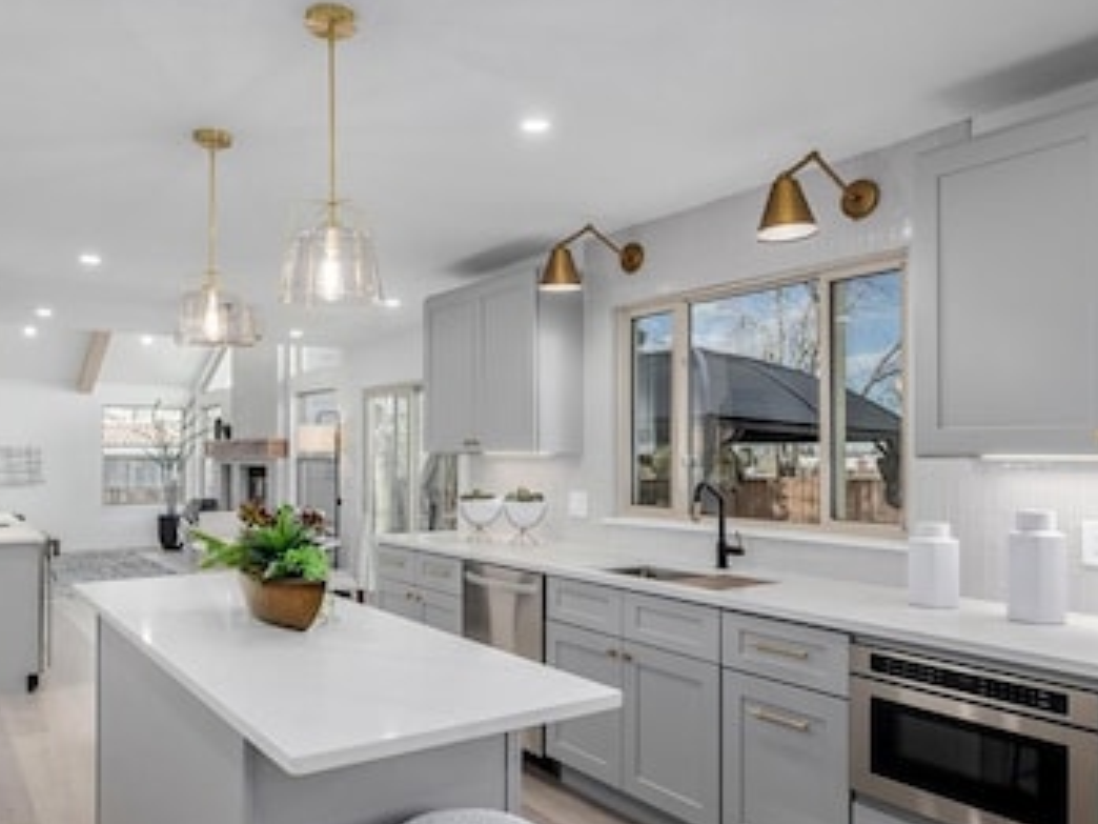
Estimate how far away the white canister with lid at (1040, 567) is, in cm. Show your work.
Opposite edges: (1037, 509), (1037, 624)
Physical span ≈ 31.3 cm
Span in the image = 624 - 509 = 115 px
Focal length ≈ 910 px
Depth = focal length * physical span / span in the image = 910 * 31.3 / 115 = 247.7 cm
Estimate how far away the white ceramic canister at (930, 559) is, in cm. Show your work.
Opposite edges: (933, 520), (933, 608)
Physical span ≈ 26.2 cm
Span in the image = 608 - 520 = 88 px
Depth = focal length * physical span / span in the image = 910 * 26.2 / 88 = 270.9 cm
